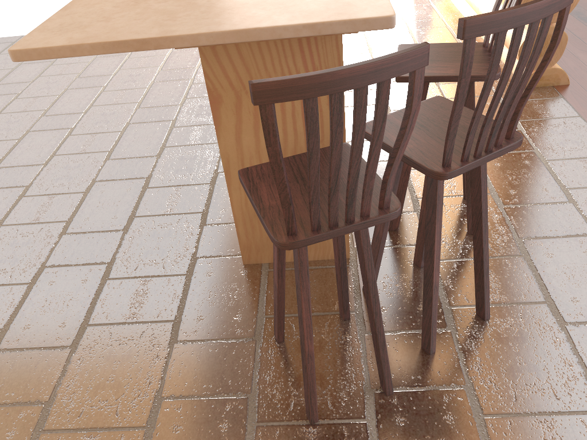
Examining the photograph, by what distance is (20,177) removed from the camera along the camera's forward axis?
3.48m

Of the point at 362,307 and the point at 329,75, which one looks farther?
the point at 362,307

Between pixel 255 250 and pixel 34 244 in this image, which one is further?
pixel 34 244

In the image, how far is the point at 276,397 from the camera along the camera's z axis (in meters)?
1.95

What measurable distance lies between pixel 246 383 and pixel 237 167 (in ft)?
2.96

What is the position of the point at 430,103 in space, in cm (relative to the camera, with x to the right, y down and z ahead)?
(51, -43, 190)

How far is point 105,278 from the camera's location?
2578 mm

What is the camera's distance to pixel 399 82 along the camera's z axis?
214 cm

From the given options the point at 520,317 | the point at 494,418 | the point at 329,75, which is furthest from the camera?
the point at 520,317

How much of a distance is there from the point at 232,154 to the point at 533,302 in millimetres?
1448

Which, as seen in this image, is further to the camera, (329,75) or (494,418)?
(494,418)

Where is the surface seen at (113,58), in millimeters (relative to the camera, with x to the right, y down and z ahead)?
(-1865, -1669, 5259)

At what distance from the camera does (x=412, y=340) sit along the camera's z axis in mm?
2099

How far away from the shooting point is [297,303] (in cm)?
162

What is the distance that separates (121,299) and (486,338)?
1.66 metres

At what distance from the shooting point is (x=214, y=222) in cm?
287

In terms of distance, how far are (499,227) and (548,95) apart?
165cm

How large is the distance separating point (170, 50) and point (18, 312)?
11.9 feet

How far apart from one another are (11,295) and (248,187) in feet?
5.49

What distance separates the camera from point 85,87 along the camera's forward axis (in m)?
4.69

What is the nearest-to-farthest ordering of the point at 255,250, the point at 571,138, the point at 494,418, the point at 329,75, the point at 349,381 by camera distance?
the point at 329,75
the point at 494,418
the point at 349,381
the point at 255,250
the point at 571,138

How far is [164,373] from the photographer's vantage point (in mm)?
2082

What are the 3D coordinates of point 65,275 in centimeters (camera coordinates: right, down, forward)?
(-118, 29, 262)
